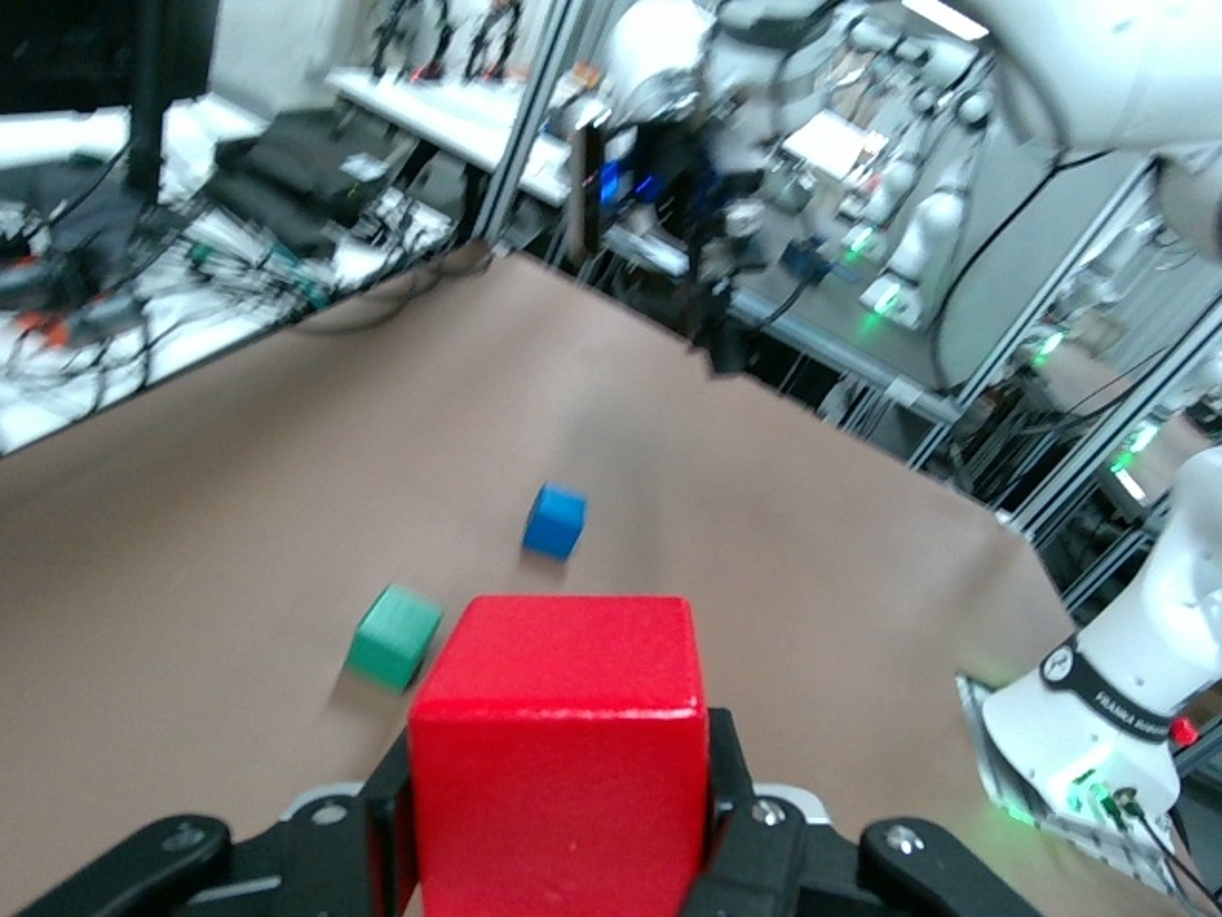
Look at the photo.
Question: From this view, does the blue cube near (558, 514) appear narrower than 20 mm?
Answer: no

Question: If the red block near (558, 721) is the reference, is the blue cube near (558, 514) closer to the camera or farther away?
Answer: farther

